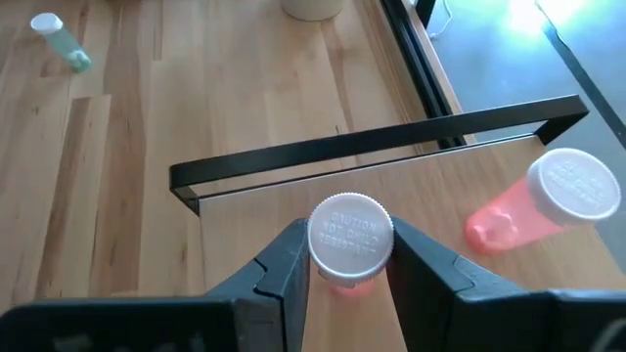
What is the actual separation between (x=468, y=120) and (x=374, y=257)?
9.4 centimetres

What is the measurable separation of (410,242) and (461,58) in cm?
174.8

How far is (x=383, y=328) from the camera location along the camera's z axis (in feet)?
0.466

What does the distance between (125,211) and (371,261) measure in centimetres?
30.2

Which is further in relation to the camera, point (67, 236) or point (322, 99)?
point (322, 99)

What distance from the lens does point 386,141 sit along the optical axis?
0.144 m

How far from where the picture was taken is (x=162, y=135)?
35.0cm

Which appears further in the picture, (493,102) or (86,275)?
(493,102)

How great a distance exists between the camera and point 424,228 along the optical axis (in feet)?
0.534

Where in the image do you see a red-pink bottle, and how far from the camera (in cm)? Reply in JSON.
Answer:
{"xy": [349, 240], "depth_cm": 9.4}

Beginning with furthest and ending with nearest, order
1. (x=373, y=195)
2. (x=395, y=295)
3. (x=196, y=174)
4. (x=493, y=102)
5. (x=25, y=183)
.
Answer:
(x=493, y=102) > (x=25, y=183) > (x=373, y=195) > (x=196, y=174) > (x=395, y=295)

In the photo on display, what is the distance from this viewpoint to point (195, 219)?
0.310 m

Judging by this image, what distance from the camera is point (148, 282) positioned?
0.284 metres

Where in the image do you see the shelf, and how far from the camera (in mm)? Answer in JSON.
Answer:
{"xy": [441, 211], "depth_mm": 167}

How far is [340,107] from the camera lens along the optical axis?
0.373 metres

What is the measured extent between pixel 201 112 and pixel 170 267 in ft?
0.570

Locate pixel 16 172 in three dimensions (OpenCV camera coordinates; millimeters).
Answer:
(-314, -4, 325)

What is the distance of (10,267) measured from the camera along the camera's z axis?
11.20 inches

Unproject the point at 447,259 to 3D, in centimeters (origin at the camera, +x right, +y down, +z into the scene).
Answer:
(3.0, 1.9, 7.4)
